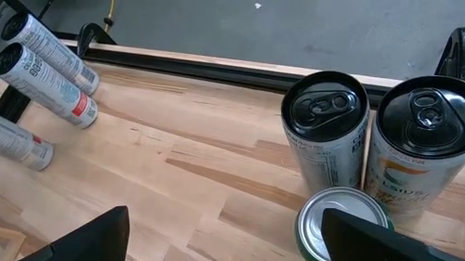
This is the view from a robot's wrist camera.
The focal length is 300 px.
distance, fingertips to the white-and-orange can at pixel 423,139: 12.9 cm
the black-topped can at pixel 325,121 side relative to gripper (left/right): right
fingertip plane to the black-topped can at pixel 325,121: 9.5 cm
